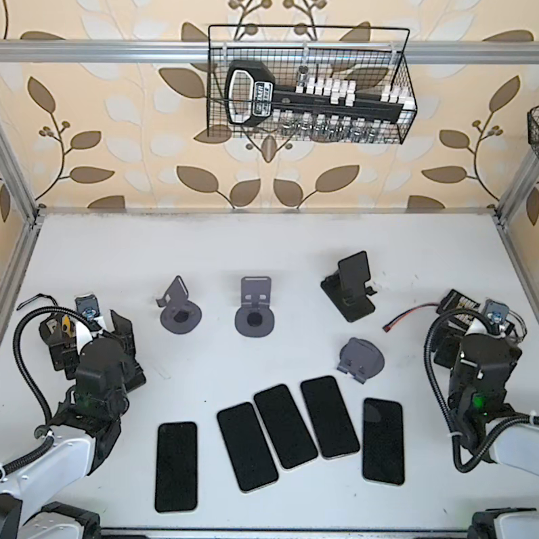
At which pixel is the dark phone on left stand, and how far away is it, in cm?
(252, 459), 85.2 cm
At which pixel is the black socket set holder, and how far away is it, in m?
(252, 92), 0.851 m
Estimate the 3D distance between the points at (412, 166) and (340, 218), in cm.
20.2
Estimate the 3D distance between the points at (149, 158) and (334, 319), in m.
0.551
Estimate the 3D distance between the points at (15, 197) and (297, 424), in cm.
84.7
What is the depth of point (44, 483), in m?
0.533
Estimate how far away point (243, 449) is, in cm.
85.8
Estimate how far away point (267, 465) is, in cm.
84.5
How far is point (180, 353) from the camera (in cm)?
101.4
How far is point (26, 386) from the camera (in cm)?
71.5
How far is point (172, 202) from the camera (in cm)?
124.5
